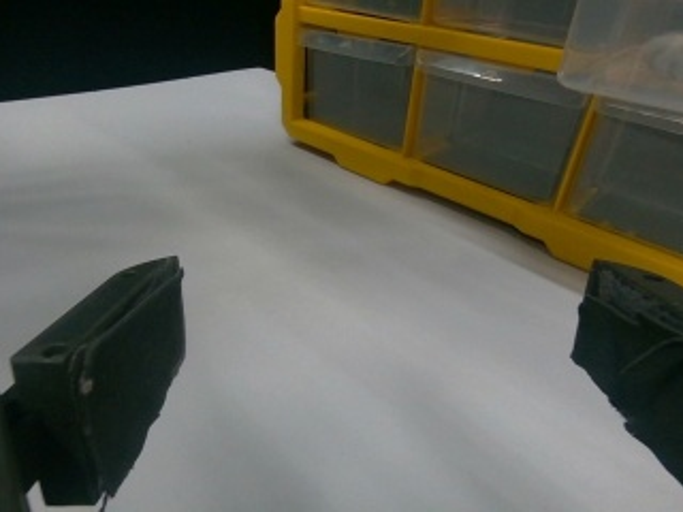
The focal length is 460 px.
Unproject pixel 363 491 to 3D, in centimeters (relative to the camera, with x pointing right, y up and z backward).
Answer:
(0.8, -8.6, -16.7)

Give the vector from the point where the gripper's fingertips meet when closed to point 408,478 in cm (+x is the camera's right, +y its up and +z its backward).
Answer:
(1.9, -7.5, -6.0)

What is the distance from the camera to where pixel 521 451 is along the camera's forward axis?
0.185 m

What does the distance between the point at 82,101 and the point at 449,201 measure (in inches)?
17.23

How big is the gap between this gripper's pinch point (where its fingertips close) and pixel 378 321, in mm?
134

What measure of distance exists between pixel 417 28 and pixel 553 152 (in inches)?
4.85

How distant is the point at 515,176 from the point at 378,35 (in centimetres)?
14.1

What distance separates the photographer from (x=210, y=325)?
0.235 meters

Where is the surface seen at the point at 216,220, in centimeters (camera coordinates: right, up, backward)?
(-8.7, 2.4, -32.0)

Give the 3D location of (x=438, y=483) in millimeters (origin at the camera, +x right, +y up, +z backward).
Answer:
(36, -84, -172)

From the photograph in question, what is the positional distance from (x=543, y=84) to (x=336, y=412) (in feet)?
0.717

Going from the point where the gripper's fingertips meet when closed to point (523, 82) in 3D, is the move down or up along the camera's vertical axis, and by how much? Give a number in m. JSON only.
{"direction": "up", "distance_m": 0.112}

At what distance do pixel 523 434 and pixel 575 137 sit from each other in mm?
181

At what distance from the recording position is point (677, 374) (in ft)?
0.235

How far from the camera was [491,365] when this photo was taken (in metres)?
0.222

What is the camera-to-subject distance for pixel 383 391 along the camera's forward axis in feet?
0.675

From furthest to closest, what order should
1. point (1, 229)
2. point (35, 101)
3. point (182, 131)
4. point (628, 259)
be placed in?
1. point (35, 101)
2. point (182, 131)
3. point (1, 229)
4. point (628, 259)

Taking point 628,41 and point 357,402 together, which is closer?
point 357,402

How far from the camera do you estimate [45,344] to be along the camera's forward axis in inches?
2.60

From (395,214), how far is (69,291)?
0.709 ft

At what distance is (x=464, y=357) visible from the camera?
22.6 centimetres

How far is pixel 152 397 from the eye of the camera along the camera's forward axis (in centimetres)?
8.4

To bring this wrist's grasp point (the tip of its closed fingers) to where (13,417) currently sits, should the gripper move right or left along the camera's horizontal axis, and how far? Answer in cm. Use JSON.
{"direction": "left", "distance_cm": 5.4}

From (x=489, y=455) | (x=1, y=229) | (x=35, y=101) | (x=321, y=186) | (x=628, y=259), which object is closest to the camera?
(x=489, y=455)

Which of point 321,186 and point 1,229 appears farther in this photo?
point 321,186

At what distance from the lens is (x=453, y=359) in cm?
22.5
